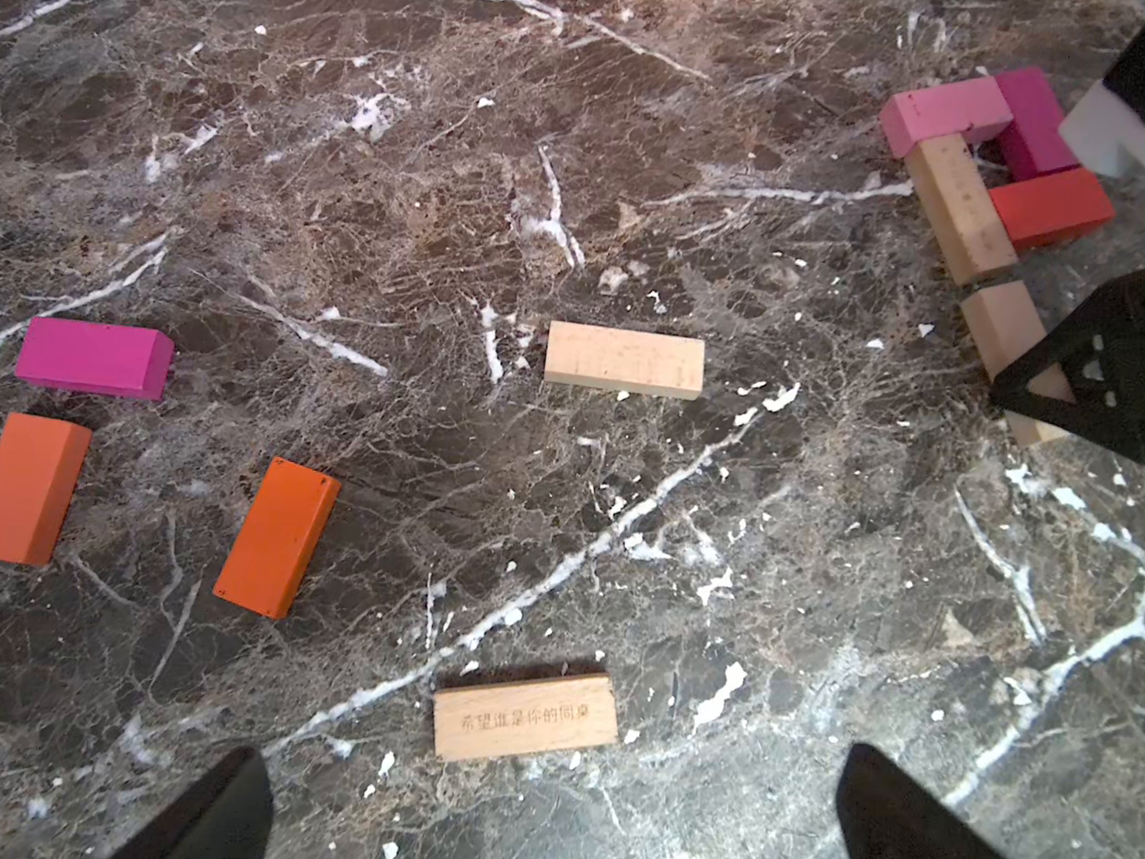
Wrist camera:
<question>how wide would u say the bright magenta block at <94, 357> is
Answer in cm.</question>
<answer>Around 3.2 centimetres</answer>
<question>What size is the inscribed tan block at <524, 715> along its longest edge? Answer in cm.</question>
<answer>Around 7.4 centimetres</answer>
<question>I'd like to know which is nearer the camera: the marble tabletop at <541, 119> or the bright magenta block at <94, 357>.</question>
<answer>The bright magenta block</answer>
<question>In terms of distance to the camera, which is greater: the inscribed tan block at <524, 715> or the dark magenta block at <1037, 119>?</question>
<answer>The dark magenta block</answer>
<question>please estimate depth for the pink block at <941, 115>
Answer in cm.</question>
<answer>Around 31.5 centimetres</answer>
